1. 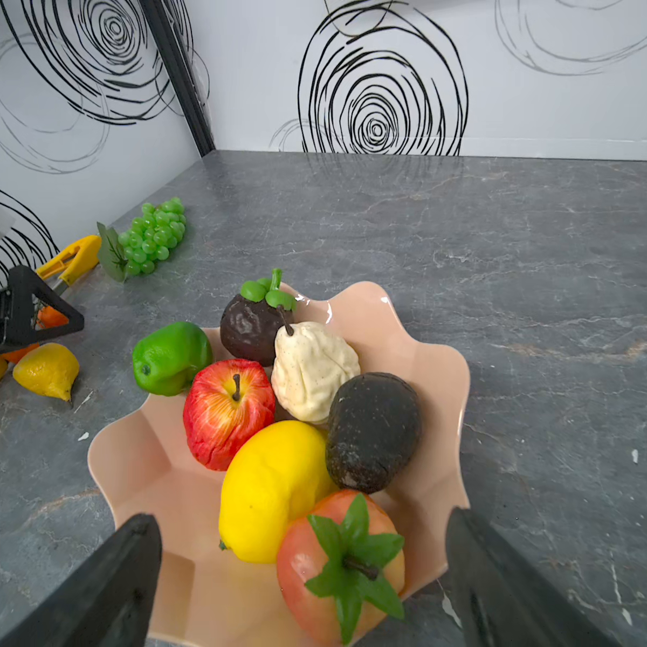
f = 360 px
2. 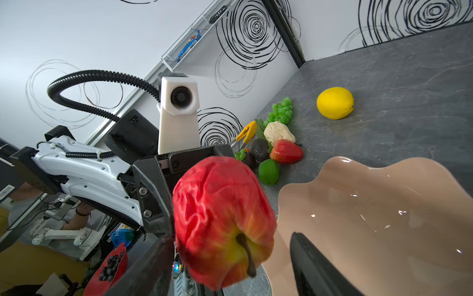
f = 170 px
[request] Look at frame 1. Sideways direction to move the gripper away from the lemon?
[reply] Right.
